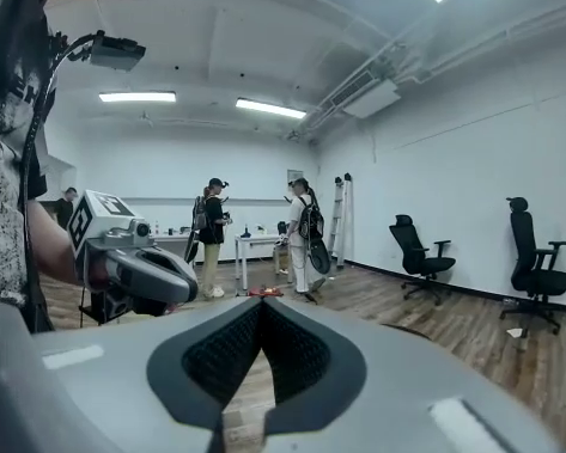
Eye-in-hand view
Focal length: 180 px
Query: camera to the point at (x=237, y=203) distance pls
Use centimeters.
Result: ~386 centimeters.
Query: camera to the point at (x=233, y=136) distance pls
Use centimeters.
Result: ~364 centimeters.
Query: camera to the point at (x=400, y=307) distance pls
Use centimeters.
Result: ~184 centimeters.
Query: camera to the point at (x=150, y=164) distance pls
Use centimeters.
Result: ~298 centimeters.
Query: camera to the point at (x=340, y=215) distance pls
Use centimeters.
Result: ~375 centimeters.
